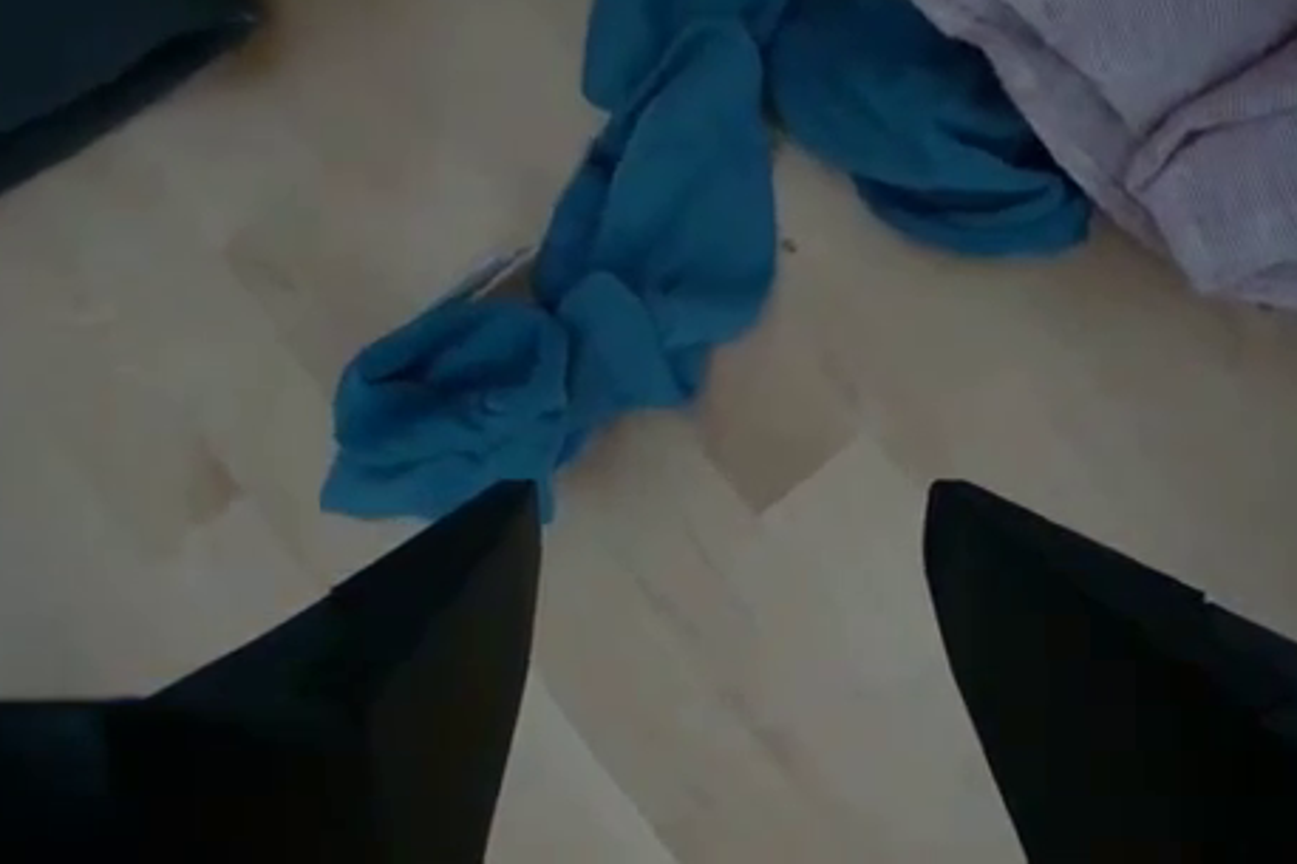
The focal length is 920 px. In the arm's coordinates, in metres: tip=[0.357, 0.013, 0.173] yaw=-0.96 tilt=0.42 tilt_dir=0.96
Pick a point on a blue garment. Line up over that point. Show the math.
Blue garment: at (638, 270)
Spot straight below the gripper: (767, 436)
Error right in the picture ~ -0.037 m
Error up in the picture ~ 0.049 m
Picture right, in the arm's axes = (cos(yaw), sin(yaw)) = (cos(-0.96), sin(-0.96)) = (0.574, -0.819)
Picture up, in the arm's axes = (-sin(yaw), cos(yaw)) = (0.819, 0.574)
Move = error right * picture right + error up * picture up = -0.037 * (0.574, -0.819) + 0.049 * (0.819, 0.574) = (0.019, 0.058) m
Goal = tip + move = (0.357, 0.013) + (0.019, 0.058) = (0.376, 0.071) m
Distance to move = sqrt(0.019**2 + 0.058**2) = 0.061 m
Lined up before moving (within 0.02 m)? 0.061 >= 0.02, so no
